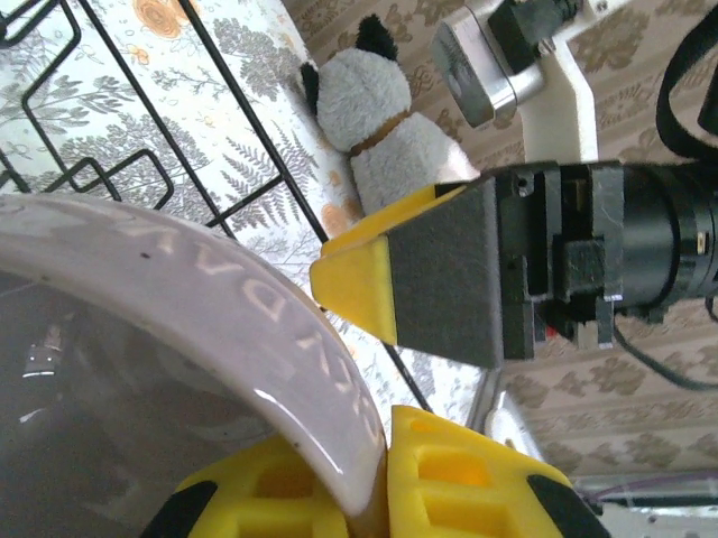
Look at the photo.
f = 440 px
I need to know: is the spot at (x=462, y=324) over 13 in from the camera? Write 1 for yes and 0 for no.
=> 0
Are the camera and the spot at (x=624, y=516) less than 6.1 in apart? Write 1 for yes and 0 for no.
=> 0
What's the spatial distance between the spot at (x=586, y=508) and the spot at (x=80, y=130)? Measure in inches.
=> 12.9 in.
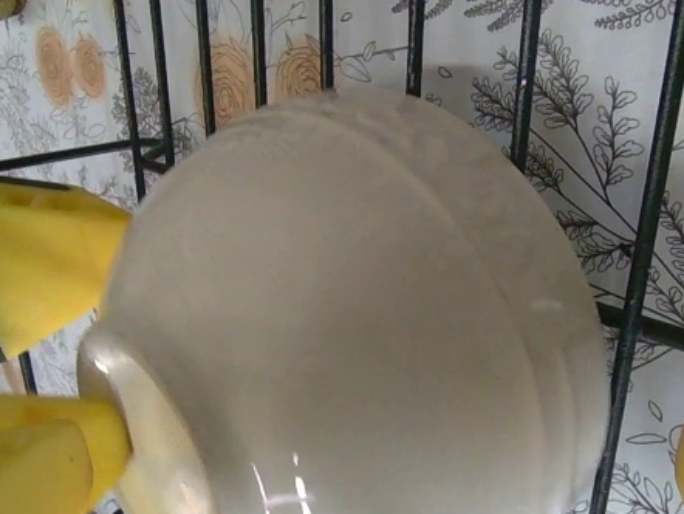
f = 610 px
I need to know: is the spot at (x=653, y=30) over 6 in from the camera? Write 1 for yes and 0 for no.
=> 0
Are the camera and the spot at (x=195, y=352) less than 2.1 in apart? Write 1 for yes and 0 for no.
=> 0
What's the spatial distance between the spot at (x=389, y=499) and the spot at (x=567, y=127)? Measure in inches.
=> 3.5 in.
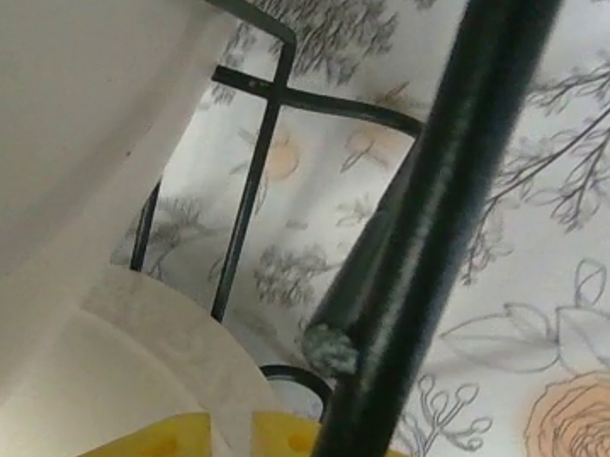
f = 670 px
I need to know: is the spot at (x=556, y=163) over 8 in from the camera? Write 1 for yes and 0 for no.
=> 0
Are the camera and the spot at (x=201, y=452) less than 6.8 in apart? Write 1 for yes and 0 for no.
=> 1
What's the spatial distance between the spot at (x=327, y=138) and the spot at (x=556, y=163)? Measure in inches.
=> 2.1 in.
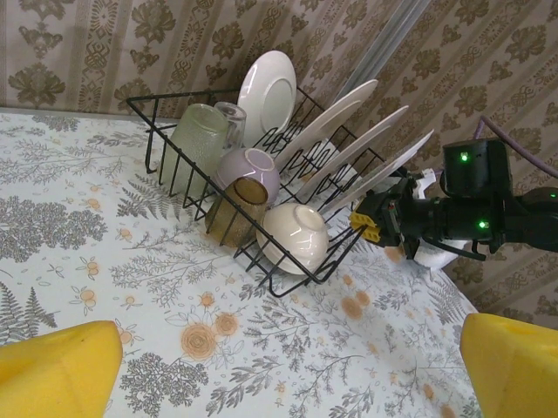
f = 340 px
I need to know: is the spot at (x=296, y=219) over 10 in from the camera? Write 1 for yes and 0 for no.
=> 1
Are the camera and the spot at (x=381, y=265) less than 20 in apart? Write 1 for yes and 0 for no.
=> 0
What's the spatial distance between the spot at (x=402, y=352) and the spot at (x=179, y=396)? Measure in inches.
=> 14.0 in.
